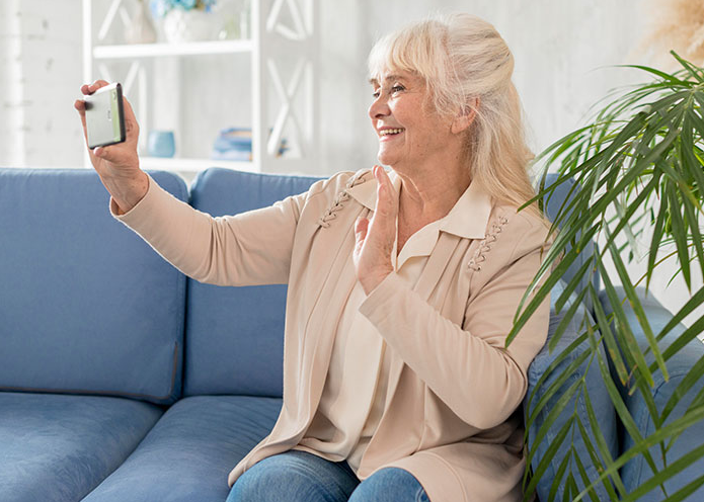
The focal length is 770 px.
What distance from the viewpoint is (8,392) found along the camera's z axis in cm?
190

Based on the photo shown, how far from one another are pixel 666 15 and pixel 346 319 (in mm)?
1585

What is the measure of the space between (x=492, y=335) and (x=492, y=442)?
0.67 ft

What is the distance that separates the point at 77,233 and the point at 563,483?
1276mm

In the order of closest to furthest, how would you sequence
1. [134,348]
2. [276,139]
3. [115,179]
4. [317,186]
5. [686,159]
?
[686,159] < [115,179] < [317,186] < [134,348] < [276,139]

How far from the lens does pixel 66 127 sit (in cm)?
350

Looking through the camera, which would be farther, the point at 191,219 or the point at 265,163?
the point at 265,163

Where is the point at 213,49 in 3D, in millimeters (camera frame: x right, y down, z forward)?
(-533, -776, 2942)

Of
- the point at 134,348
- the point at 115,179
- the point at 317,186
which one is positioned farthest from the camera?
the point at 134,348

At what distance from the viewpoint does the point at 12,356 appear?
1.88 metres

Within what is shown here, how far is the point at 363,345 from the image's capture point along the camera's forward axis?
1.38m

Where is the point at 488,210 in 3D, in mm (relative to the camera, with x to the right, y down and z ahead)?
(250, -75, 1401)

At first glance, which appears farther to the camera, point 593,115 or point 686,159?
point 593,115

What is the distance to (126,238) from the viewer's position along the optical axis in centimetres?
187

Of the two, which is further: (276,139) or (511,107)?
(276,139)

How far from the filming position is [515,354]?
1.24 metres

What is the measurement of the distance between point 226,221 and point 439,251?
429mm

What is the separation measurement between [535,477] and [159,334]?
3.71 ft

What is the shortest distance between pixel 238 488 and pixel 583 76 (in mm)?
1904

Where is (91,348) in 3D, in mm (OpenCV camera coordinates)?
(-632, 237, 1858)

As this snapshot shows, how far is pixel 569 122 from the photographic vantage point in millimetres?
2642

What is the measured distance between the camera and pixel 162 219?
4.49 ft

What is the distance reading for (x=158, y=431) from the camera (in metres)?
1.69
